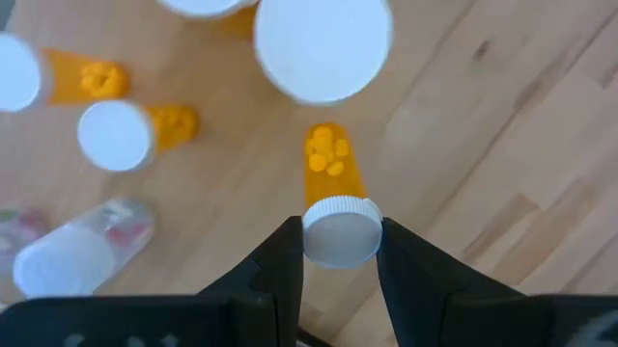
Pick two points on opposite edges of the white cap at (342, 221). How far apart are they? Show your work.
Actual span ~ 2.4 cm
Edges: (342, 196), (342, 267)
Span in pixels = 267 - 196 = 71 px
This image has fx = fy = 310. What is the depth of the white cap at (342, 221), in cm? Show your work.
Depth = focal length * actual span / span in pixels = 310 * 2.4 / 71 = 10.5 cm
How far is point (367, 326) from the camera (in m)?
0.380
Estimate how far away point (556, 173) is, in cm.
33.5
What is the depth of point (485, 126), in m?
0.322
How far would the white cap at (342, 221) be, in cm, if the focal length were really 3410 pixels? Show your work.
Depth = focal length * actual span / span in pixels = 3410 * 2.4 / 71 = 115.3 cm
